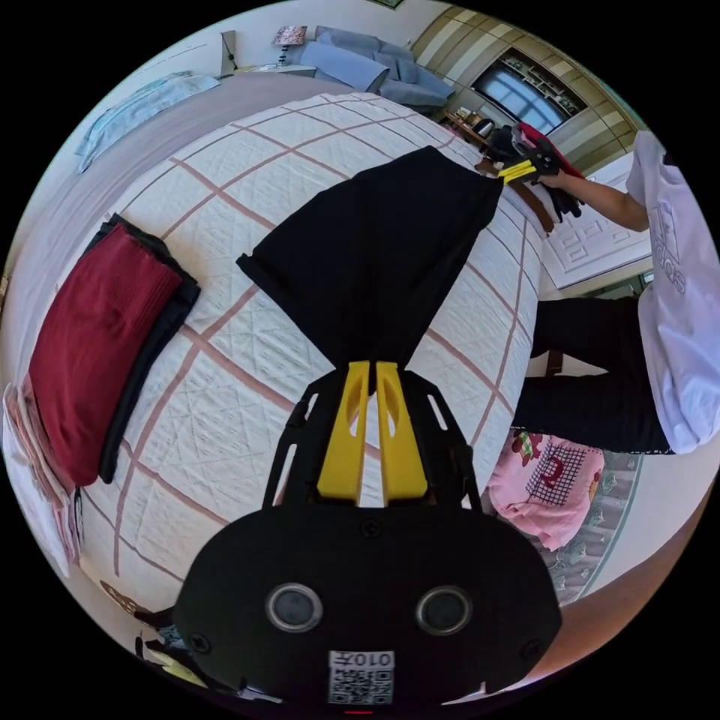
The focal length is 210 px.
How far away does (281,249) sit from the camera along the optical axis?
23.4 cm

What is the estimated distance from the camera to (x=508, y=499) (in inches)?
26.21

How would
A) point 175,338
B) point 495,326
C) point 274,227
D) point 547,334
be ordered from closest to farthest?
1. point 175,338
2. point 274,227
3. point 495,326
4. point 547,334

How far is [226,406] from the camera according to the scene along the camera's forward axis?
8.43 inches

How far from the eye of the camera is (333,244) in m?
0.252

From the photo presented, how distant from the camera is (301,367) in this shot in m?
0.247

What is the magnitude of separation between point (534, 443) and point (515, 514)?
34.1cm

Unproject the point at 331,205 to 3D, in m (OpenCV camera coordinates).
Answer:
(-0.046, -0.240, 0.255)

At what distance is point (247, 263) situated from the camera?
21.8 cm

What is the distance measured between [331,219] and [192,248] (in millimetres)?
209

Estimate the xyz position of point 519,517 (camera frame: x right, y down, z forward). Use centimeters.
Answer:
(70.8, 67.3, 63.8)

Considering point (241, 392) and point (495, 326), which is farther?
point (495, 326)

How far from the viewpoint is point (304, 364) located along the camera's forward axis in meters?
0.248

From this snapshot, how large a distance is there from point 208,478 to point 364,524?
0.840 feet

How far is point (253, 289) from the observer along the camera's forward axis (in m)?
0.238

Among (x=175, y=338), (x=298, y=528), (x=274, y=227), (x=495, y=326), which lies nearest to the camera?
(x=298, y=528)

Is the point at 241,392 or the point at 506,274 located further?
the point at 506,274

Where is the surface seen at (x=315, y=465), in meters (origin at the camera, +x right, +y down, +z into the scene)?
(-0.017, 0.035, 0.069)

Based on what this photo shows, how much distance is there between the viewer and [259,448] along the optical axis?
22.1cm

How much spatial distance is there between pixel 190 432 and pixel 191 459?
0.113 feet

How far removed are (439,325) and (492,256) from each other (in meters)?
0.277

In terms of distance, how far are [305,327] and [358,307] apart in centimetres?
7.3

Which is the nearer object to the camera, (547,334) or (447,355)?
(447,355)
